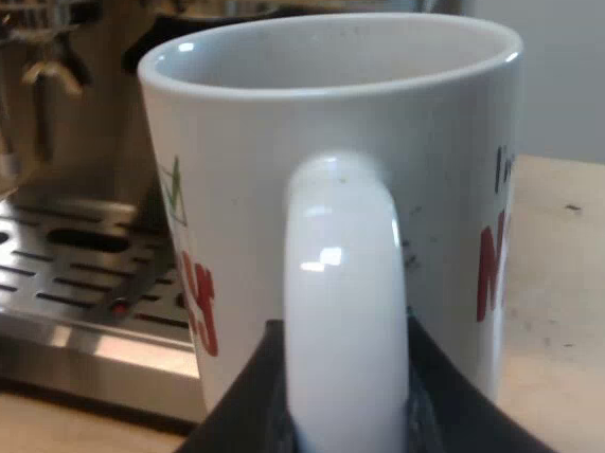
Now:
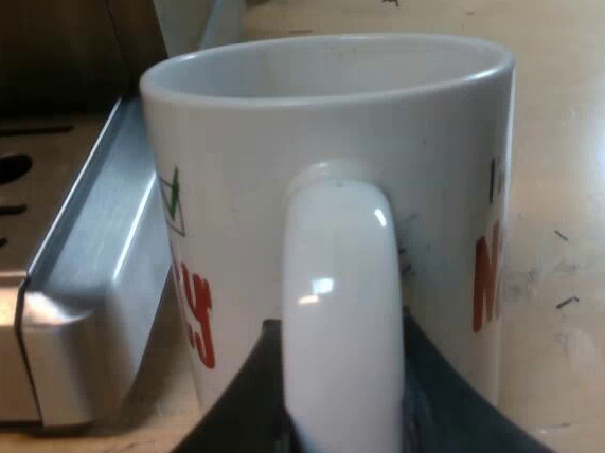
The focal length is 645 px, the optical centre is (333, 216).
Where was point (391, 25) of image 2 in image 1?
[573, 232]
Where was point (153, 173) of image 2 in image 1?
hidden
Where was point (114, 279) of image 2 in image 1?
hidden
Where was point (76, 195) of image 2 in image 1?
hidden
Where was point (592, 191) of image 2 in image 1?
out of view
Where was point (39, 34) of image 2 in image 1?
hidden
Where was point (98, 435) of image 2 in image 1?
out of view
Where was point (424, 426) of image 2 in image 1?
on the gripper
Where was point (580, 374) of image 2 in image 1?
out of view
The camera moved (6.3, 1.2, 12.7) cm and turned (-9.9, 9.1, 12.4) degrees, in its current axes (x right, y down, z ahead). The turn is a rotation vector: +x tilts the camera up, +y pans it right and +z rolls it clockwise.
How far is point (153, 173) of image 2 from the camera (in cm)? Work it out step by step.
In image 1: hidden, so can't triangulate
Depth: about 24.1 cm
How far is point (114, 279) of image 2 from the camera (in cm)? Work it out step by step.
In image 1: hidden, so can't triangulate
Depth: about 20.2 cm
